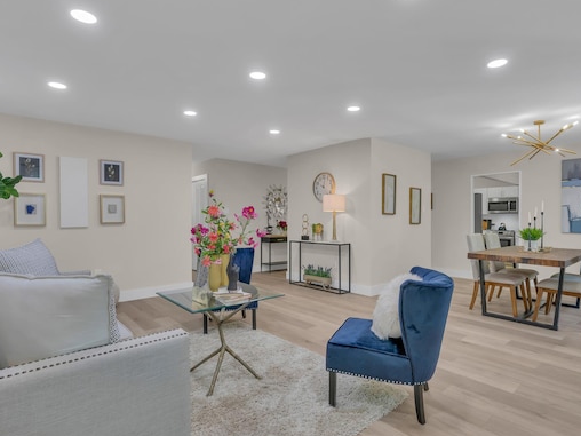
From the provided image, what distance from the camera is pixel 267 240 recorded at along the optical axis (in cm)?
735

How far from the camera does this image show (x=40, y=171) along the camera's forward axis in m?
4.10

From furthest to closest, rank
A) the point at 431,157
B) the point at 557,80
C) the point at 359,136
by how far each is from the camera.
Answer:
the point at 431,157
the point at 359,136
the point at 557,80

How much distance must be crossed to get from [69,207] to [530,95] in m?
5.39

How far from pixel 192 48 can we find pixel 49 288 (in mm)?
1906

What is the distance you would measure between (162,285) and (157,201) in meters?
1.26

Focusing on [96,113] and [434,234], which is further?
[434,234]

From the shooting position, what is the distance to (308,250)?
5824 millimetres

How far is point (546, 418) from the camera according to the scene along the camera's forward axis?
188cm

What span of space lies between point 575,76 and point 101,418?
3906mm

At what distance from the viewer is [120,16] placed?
2015mm

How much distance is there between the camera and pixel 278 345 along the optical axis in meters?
2.99

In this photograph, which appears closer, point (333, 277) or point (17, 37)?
point (17, 37)

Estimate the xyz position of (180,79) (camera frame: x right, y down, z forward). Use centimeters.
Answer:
(-96, -121, 291)

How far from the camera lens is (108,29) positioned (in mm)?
2152

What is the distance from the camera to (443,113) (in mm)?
3735

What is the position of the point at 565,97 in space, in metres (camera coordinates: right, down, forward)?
(2.75, -1.20, 3.17)

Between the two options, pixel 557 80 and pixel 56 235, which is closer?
pixel 557 80

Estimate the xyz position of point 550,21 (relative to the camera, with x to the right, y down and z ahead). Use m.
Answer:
(1.59, -1.20, 1.94)

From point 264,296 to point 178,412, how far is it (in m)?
1.32

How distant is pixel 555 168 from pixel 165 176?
6278mm

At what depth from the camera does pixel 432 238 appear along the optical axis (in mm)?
6884

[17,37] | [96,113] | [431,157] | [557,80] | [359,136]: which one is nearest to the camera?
[17,37]
